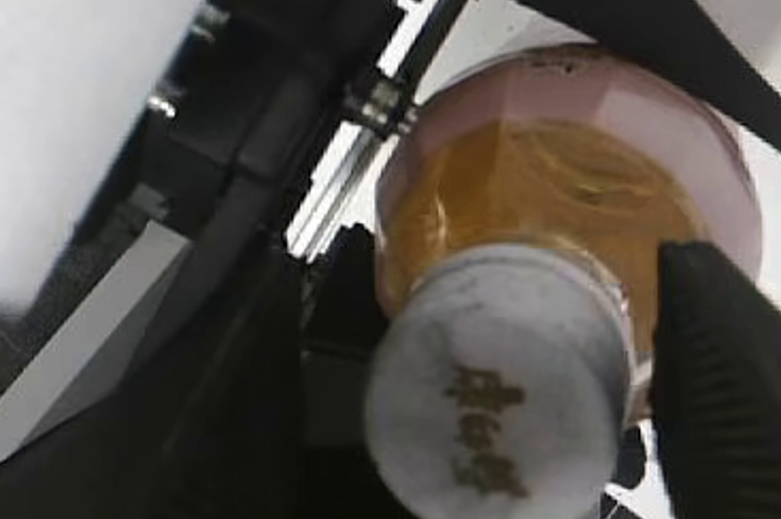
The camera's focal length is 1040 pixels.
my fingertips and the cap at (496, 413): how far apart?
The fingertips are 0.010 metres from the cap at (496, 413).
